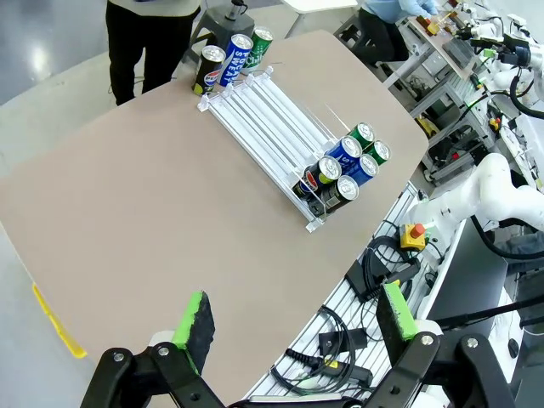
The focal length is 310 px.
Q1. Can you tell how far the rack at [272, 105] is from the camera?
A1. 74.3 centimeters

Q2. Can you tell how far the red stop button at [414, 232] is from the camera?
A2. 91.0 centimeters

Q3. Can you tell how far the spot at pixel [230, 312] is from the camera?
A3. 53.0 centimeters

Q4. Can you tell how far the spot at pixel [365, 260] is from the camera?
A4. 87.5 centimeters

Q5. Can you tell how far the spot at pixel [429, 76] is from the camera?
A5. 322.3 centimeters

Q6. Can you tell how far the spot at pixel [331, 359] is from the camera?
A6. 69.9 centimeters

